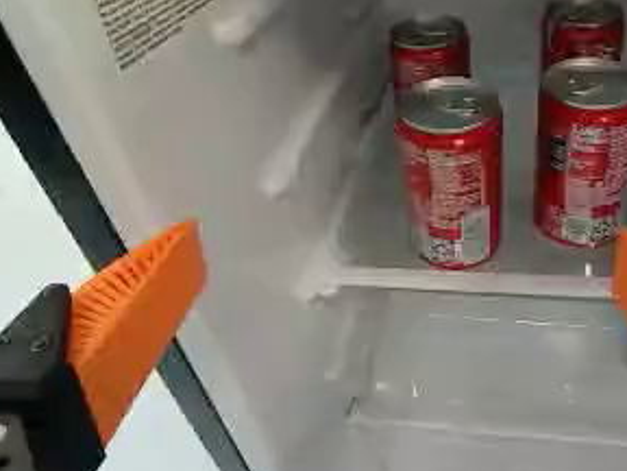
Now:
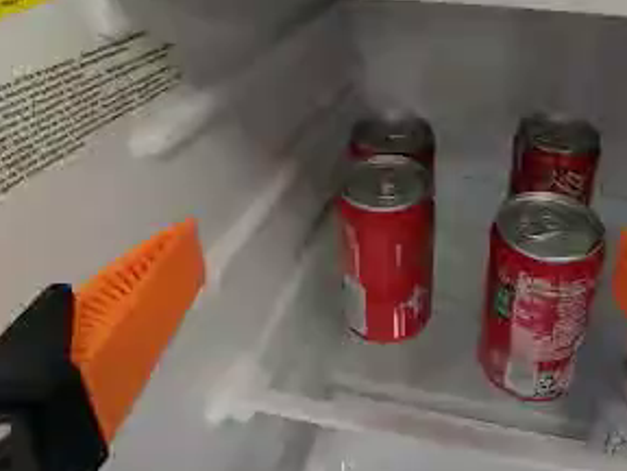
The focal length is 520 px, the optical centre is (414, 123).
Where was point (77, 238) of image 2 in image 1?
[188, 113]
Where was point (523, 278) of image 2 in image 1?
[575, 129]
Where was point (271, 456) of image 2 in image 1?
[353, 328]
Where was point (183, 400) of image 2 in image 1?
[281, 273]
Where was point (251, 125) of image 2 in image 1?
[301, 27]
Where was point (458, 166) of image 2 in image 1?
[482, 69]
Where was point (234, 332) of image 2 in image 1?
[310, 219]
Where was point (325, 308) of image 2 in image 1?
[382, 201]
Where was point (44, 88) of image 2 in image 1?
out of view
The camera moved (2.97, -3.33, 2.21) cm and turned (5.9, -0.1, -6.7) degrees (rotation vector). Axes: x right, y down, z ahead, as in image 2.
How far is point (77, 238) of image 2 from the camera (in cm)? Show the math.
In image 1: (188, 113)
Lens distortion: small
Without the rotation = (188, 113) rotated by (-5.9, 0.1, 6.7) degrees = (188, 140)
Parallax in x = 188 − 77 = 111 px
Pixels from centre = 188 − 414 = -226 px
Depth = (focal length × move right − pixels from centre × move ahead) / parallax = (520 × 2.97 − (-226) × 2.21) / 111 = (1544.4 − (-499.46)) / 111 = 2043.86 / 111 = 18.4 cm
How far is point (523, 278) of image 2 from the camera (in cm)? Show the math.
In image 1: (575, 129)
Lens distortion: small
Without the rotation = (575, 129) rotated by (-5.9, 0.1, 6.7) degrees = (572, 202)
Parallax in y = 202 − 278 = -76 px
Pixels from centre = 202 − 123 = 79 px
Depth = (focal length × move down − pixels from centre × move ahead) / parallax = (520 × (-3.33) − 79 × 2.21) / (-76) = (-1731.6 − 174.59) / (-76) = -1906.19 / (-76) = 25.1 cm
